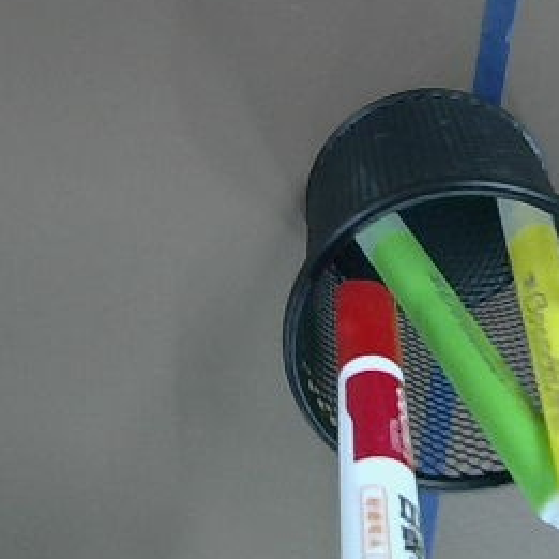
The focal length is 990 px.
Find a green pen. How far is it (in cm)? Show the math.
Position in the image: (472, 363)
Opposite edges: (454, 386), (501, 355)
Size in pixels = sqrt((501 - 454)**2 + (386 - 355)**2) = 56 px
Actual size ~ 1.5 cm
Depth = focal length * actual size / size in pixels = 990 * 1.5 / 56 = 26.5 cm
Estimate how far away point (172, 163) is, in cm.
33.3
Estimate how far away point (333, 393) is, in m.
0.27
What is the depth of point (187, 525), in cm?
38.7
